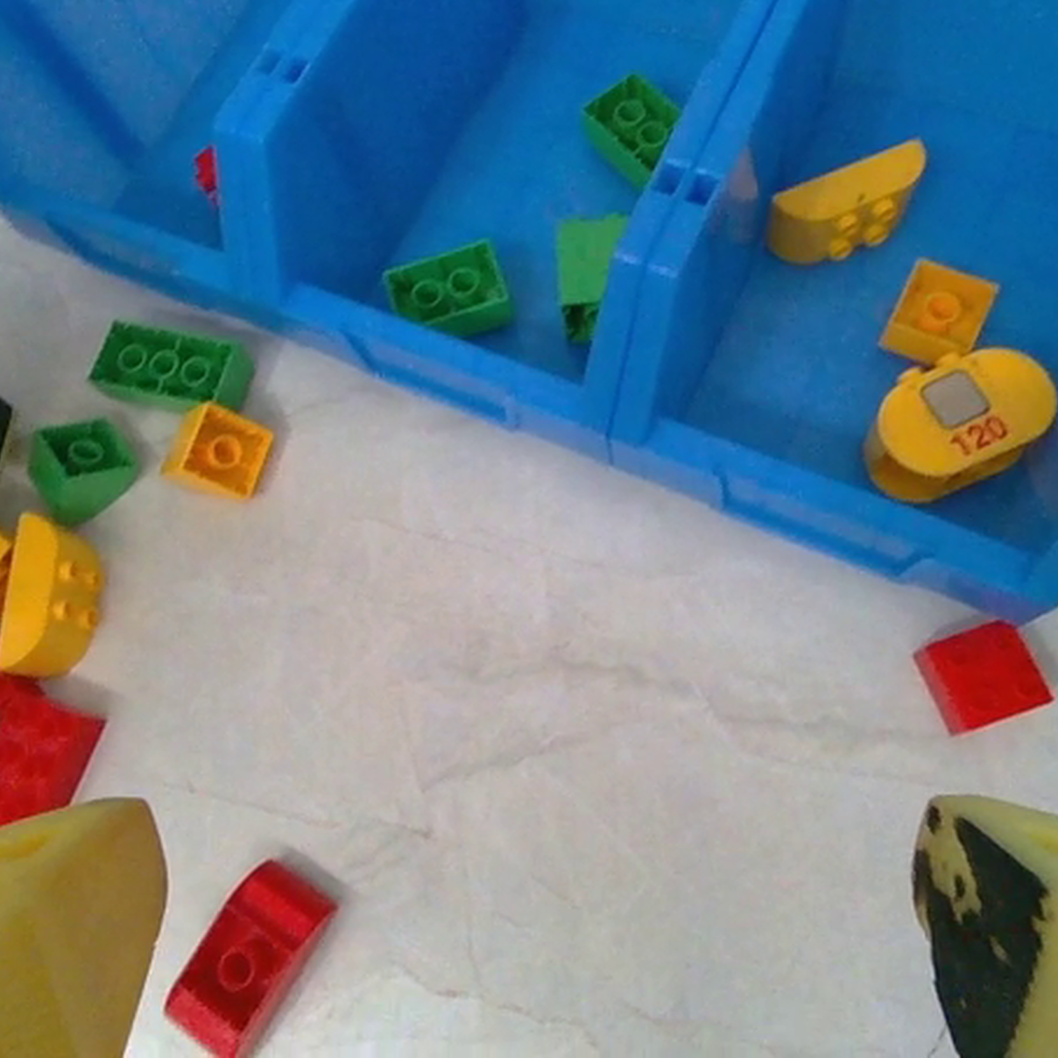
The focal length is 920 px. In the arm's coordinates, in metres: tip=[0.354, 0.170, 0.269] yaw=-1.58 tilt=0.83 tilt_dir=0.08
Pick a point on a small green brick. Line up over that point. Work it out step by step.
Small green brick: at (147, 364)
Where the gripper would land: (608, 854)
Offset right in the picture: about -0.192 m
Offset up in the picture: about 0.204 m
Picture right, in the arm's axes = (cos(yaw), sin(yaw)) = (cos(-1.58), sin(-1.58)) = (-0.009, -1.000)
Picture up, in the arm's axes = (-sin(yaw), cos(yaw)) = (1.000, -0.009)
Move = offset right * picture right + offset up * picture up = -0.192 * (-0.009, -1.000) + 0.204 * (1.000, -0.009) = (0.206, 0.190) m
Goal = tip + move = (0.354, 0.170) + (0.206, 0.190) = (0.560, 0.360) m
Distance to move = sqrt(0.206^2 + 0.190^2) = 0.280 m
Lined up before the move (within 0.02 m)? 0.280 >= 0.02, so no
